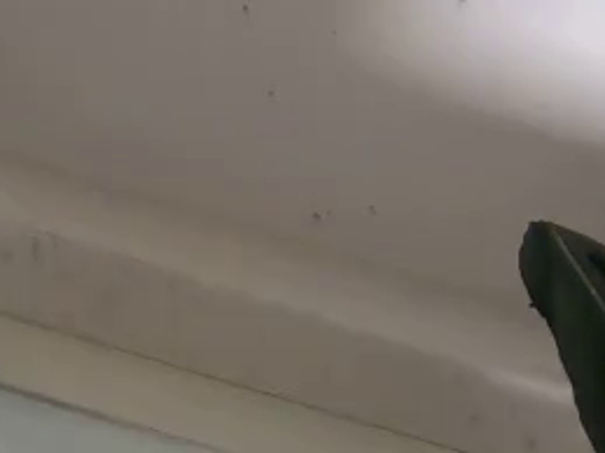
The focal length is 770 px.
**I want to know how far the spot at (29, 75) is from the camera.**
That's 27.2 cm.

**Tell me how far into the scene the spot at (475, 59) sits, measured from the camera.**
Depth: 28.7 cm.

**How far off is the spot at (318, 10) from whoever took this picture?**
Depth: 27.9 cm.

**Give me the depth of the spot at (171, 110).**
Close to 27.8 cm.

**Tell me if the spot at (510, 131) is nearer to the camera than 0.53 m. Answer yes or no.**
yes

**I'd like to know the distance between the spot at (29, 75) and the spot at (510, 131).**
roughly 17.6 cm

